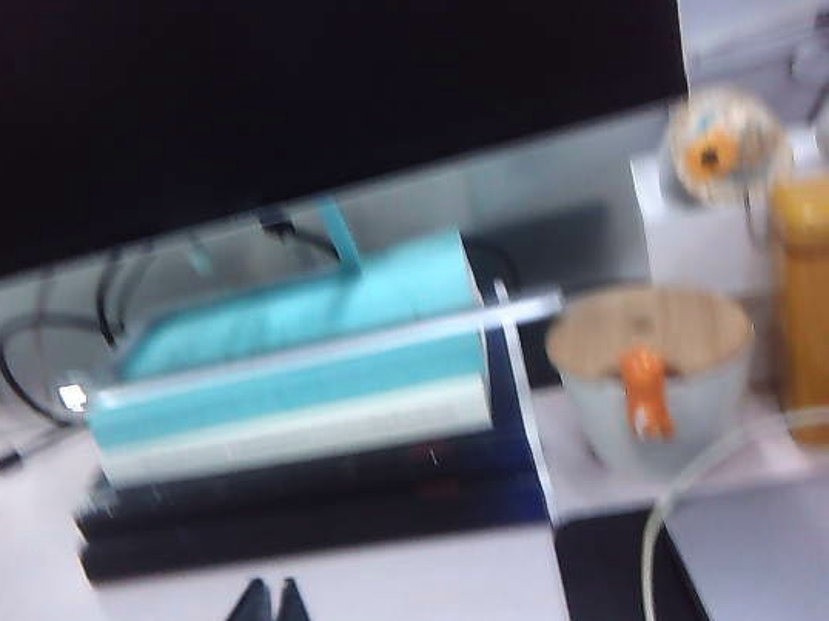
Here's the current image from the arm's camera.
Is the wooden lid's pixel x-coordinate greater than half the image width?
yes
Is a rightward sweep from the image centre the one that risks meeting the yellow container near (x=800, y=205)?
yes
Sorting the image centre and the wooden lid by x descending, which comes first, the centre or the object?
the object
